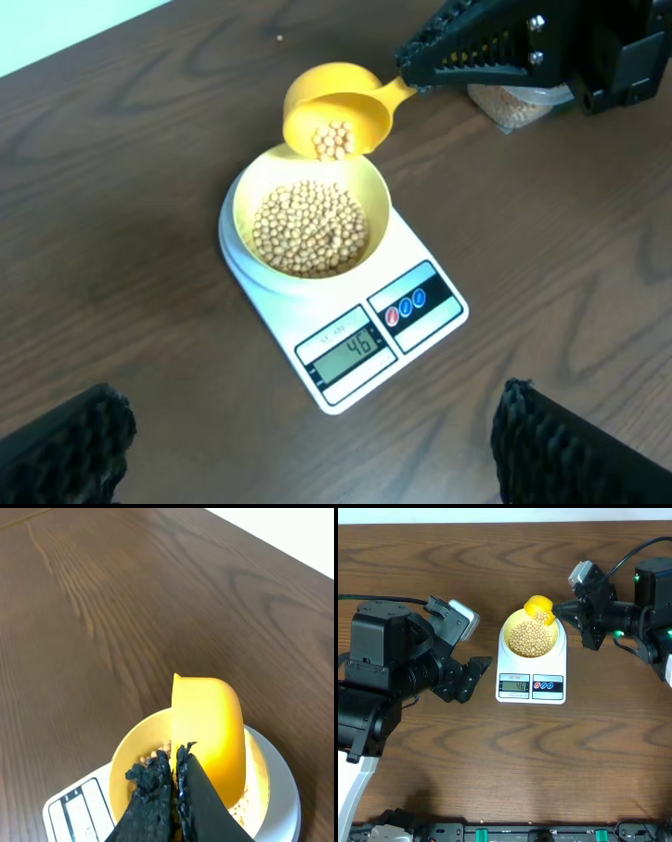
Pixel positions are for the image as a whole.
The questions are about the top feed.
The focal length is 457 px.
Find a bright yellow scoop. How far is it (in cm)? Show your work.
Position in the image: (337, 113)
Opposite edges: (285, 110), (394, 110)
Apparent span = 394 − 285 = 109 px
Actual span ≈ 6.1 cm
Depth = focal length × actual span ÷ apparent span = 457 × 6.1 ÷ 109 = 25.6 cm
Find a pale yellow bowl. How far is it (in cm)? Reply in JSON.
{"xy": [311, 224], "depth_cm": 37.9}
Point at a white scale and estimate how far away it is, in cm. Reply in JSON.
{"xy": [349, 301], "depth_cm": 38.2}
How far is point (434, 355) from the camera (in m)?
0.390
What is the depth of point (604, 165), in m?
0.477
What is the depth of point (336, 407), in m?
0.355
